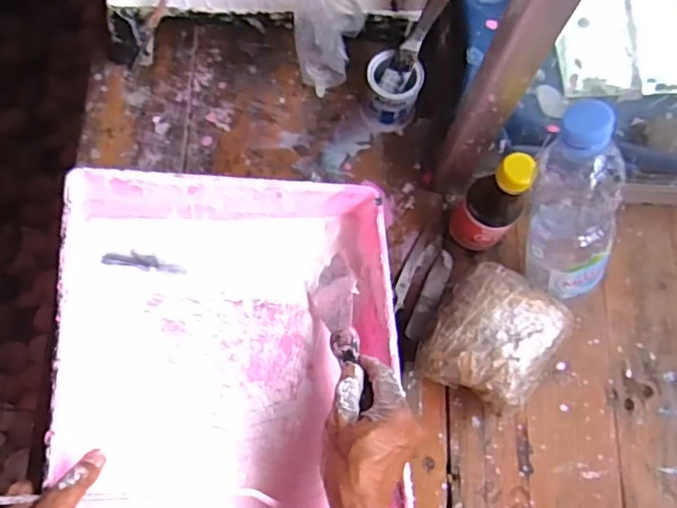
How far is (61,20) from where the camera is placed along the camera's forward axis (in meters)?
1.492

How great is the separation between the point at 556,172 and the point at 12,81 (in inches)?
57.20

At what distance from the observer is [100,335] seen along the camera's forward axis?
46.6cm

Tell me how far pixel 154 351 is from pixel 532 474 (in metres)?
0.366

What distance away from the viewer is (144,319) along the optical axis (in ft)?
1.644

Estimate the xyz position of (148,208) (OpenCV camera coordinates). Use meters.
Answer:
(-0.176, -0.041, 0.546)

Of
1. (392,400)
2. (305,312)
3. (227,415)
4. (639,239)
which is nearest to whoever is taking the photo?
(392,400)

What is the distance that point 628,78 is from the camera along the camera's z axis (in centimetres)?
100.7

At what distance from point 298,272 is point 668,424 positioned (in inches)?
14.96

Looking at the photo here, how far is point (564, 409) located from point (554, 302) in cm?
11.6

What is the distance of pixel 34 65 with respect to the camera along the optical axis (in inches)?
58.44

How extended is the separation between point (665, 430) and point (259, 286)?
0.408m

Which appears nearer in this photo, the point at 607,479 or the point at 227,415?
the point at 227,415

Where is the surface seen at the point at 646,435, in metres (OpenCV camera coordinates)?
(0.290, 0.173, 0.581)

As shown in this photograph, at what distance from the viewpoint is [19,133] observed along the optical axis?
4.748 ft

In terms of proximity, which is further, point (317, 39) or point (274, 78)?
point (274, 78)

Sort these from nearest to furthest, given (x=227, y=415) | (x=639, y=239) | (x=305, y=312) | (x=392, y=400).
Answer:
(x=392, y=400) → (x=227, y=415) → (x=305, y=312) → (x=639, y=239)

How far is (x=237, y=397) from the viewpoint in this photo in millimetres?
499

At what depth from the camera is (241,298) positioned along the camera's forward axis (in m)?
0.555

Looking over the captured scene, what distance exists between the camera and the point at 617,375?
0.601 metres

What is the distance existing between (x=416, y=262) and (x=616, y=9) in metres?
0.648

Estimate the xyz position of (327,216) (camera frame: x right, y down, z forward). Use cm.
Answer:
(-1.3, -3.6, 59.8)

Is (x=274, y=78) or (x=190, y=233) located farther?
(x=274, y=78)
